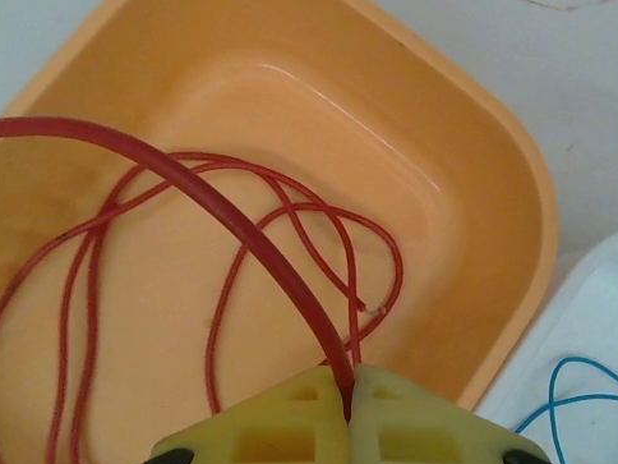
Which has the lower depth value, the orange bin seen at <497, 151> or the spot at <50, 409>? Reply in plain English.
The orange bin seen at <497, 151>, by the look of it.
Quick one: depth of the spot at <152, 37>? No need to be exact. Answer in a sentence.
The depth is 18 centimeters.
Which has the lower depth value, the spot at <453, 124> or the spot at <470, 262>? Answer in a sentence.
The spot at <453, 124> is nearer the lens.
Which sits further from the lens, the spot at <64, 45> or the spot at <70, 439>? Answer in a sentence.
The spot at <70, 439> lies farther out.
